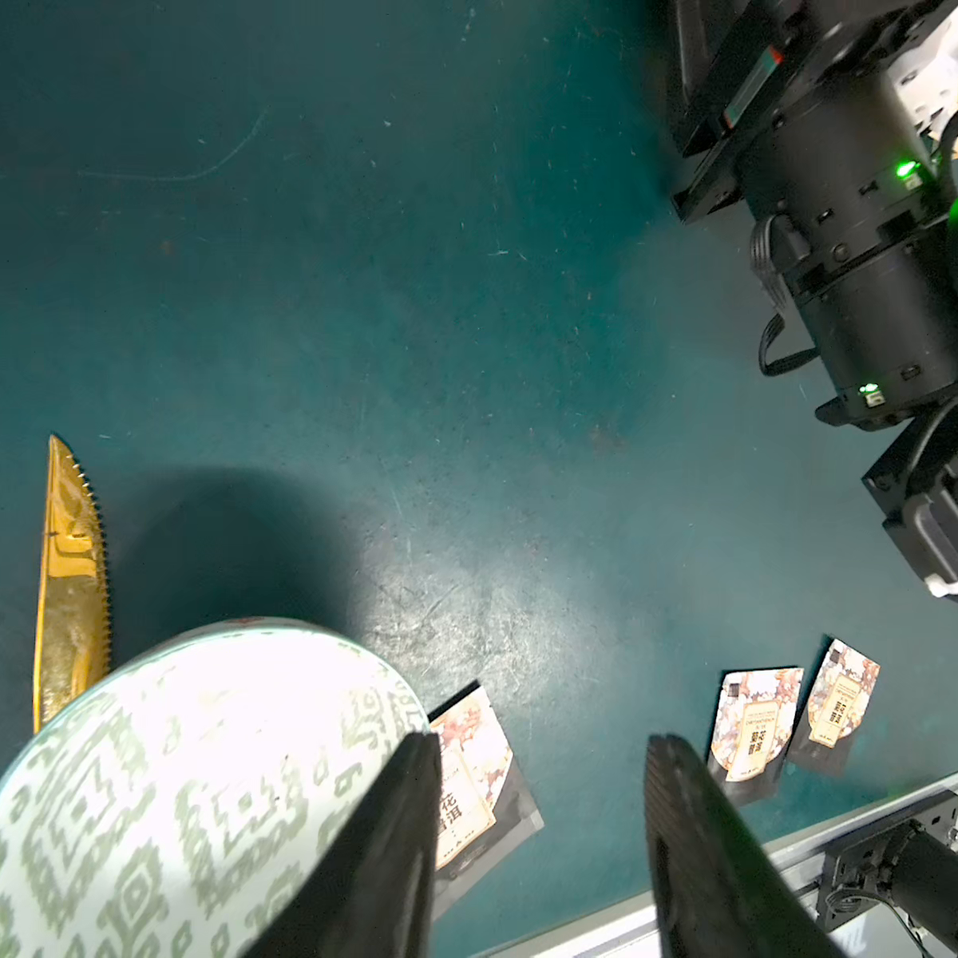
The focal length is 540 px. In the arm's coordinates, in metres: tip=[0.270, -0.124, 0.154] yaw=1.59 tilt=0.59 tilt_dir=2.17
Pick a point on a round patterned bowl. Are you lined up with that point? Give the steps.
Round patterned bowl: pixel (164, 816)
Spot straight below the gripper: (371, 543)
Error right in the picture ≈ -0.076 m
Error up in the picture ≈ -0.077 m
Picture right, in the arm's axes = (cos(yaw), sin(yaw)) = (cos(1.59), sin(1.59)) = (-0.019, 1.000)
Picture up, in the arm's axes = (-sin(yaw), cos(yaw)) = (-1.000, -0.019)
Move = error right × picture right + error up × picture up = -0.076 × (-0.019, 1.000) + (-0.077) × (-1.000, -0.019) = (0.078, -0.075) m
New position = tip + move = (0.270, -0.124) + (0.078, -0.075) = (0.348, -0.199) m
Distance to move = √(0.078² + (-0.075)²) = 0.108 m
Lined up (within 0.02 m)? 0.108 ≥ 0.02, so no
